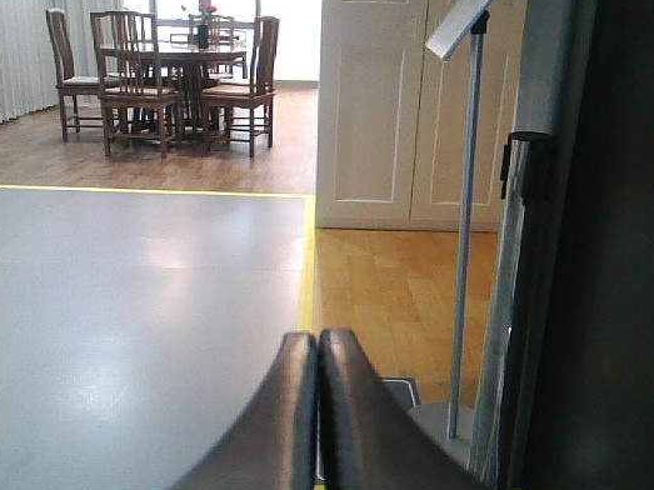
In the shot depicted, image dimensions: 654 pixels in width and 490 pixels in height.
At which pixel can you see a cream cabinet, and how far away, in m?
[394,80], 2.841 m

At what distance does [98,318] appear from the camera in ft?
7.361

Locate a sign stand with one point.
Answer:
(465, 219)

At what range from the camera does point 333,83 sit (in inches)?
112.13

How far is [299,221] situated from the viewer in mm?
3192

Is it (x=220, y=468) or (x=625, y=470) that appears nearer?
(x=220, y=468)

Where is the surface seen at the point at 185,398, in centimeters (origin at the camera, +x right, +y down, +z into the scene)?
(-40.7, 44.1, 181.4)

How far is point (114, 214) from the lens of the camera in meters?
3.315

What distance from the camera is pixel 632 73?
0.930 meters

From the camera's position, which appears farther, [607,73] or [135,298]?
[135,298]

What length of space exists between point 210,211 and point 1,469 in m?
1.935

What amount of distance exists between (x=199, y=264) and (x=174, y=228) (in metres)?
0.491

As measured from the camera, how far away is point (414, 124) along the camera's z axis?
2916 millimetres

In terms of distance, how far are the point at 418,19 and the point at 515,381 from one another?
6.886 ft

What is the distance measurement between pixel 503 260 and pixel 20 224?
9.355 feet

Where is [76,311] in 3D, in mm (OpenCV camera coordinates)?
(-914, 244, 2284)

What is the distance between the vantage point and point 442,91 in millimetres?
2860

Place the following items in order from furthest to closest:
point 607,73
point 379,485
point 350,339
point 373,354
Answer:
1. point 373,354
2. point 607,73
3. point 350,339
4. point 379,485

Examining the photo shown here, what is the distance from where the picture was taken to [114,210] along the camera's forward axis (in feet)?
11.028
